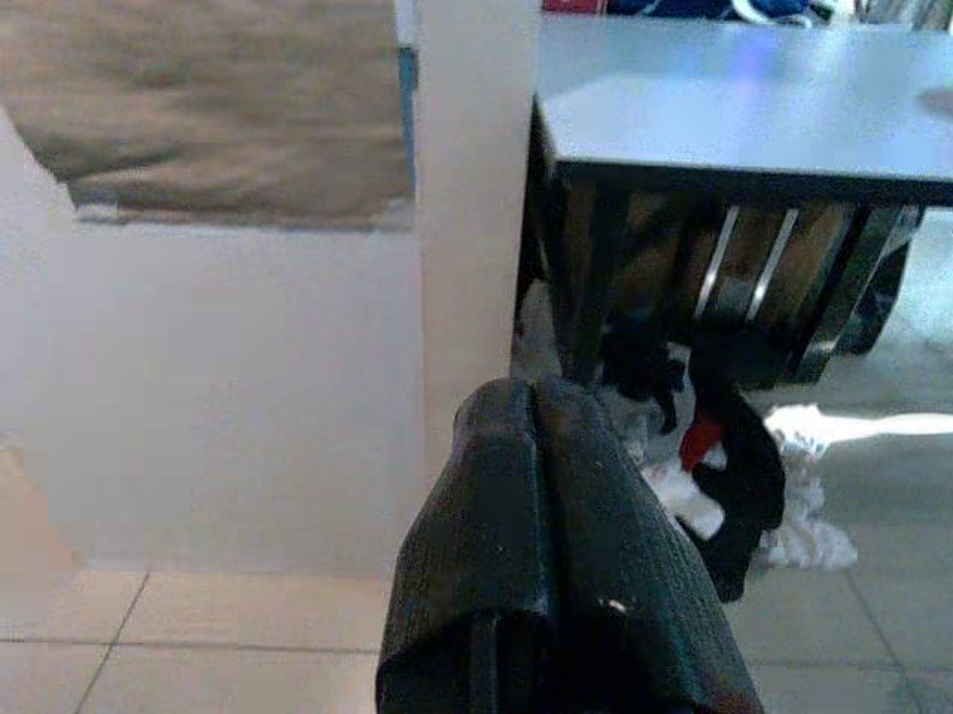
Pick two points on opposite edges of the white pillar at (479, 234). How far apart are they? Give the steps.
True size ≈ 9.1 cm
Endpoints: (419, 234), (519, 235)
Size in the image = √((519 − 419)² + (235 − 234)²) = 100 px
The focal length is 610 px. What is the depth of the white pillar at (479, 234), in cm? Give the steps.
Depth = focal length × true size ÷ size in the image = 610 × 9.1 ÷ 100 = 55.5 cm
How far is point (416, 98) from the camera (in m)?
0.480
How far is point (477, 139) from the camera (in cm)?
50.2
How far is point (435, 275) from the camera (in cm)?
58.8
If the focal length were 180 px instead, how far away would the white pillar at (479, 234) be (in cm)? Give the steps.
Depth = focal length × true size ÷ size in the image = 180 × 9.1 ÷ 100 = 16.4 cm
